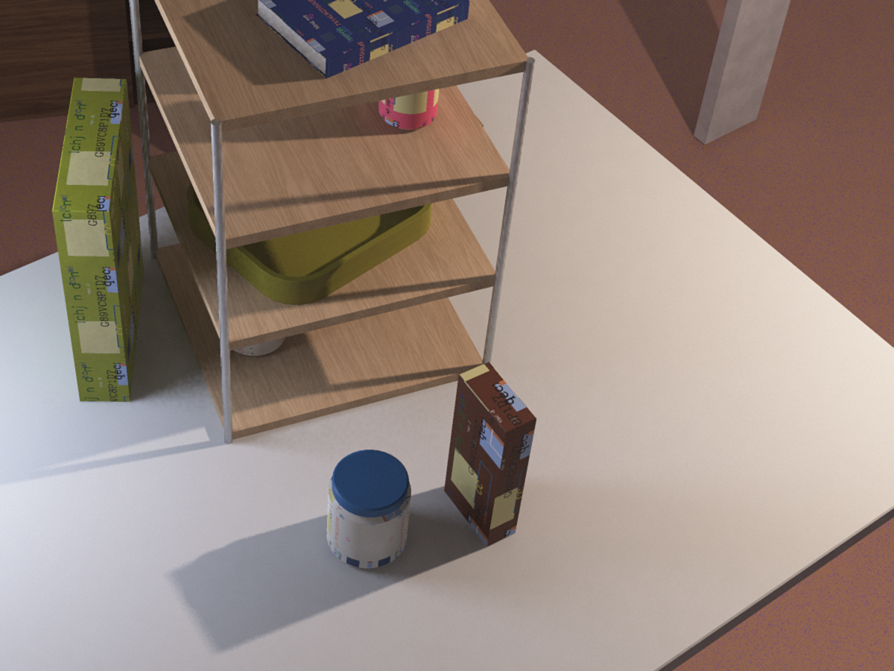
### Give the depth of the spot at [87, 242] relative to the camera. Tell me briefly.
The camera depth at the spot at [87, 242] is 5.3 ft.

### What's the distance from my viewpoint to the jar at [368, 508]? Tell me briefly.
The depth of the jar at [368, 508] is 5.3 ft.

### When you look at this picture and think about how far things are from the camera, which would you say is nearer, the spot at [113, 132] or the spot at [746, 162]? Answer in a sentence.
Depth-wise, of the spot at [113, 132] and the spot at [746, 162], the nearer is the spot at [113, 132].

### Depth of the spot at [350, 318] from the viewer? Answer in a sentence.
The distance between the lens and the spot at [350, 318] is 5.6 ft.

